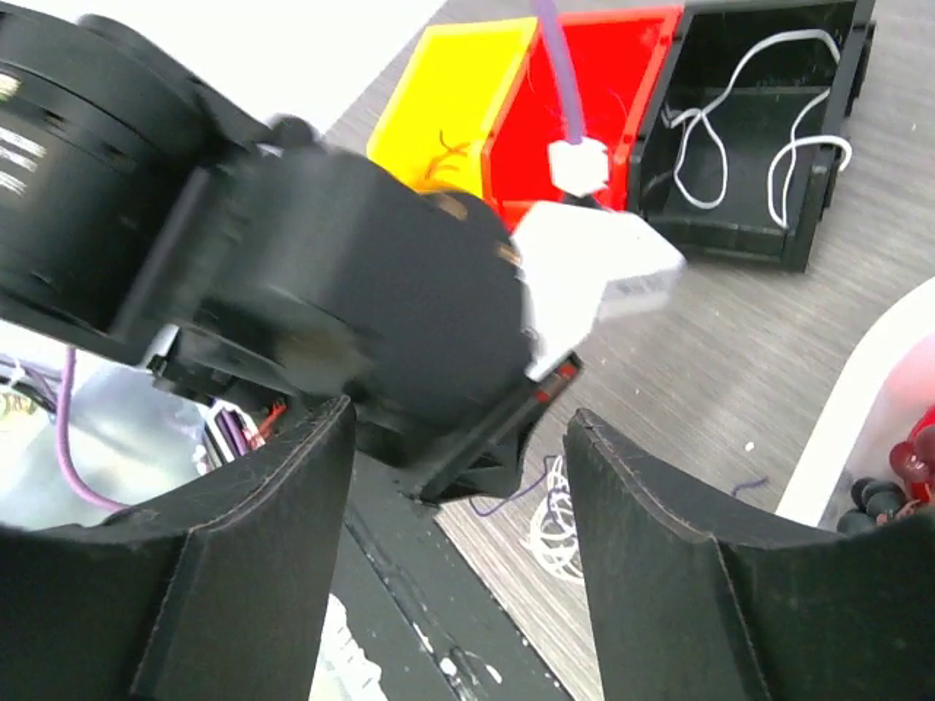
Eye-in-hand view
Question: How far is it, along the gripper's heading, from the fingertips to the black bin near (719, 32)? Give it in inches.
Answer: About 14.3 in, forward only.

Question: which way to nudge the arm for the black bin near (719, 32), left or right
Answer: For the black bin near (719, 32), it's right.

